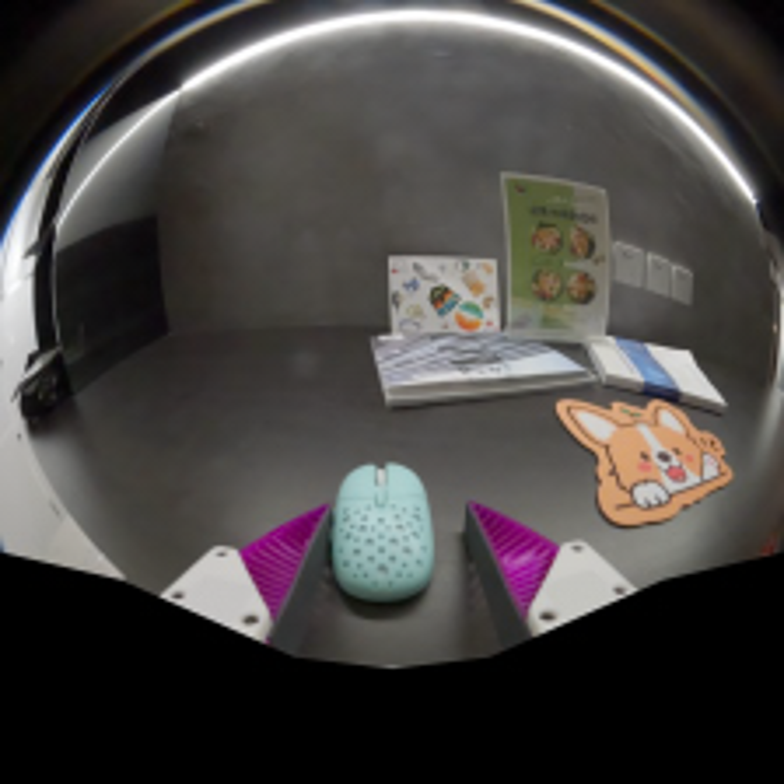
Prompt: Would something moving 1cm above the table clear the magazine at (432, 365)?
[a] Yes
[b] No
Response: b

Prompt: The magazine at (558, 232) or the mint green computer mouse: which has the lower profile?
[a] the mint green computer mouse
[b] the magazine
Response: a

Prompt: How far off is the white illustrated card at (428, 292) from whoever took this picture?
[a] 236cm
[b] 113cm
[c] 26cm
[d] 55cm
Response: d

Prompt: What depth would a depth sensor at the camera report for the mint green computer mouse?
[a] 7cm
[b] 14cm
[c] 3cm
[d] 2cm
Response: b

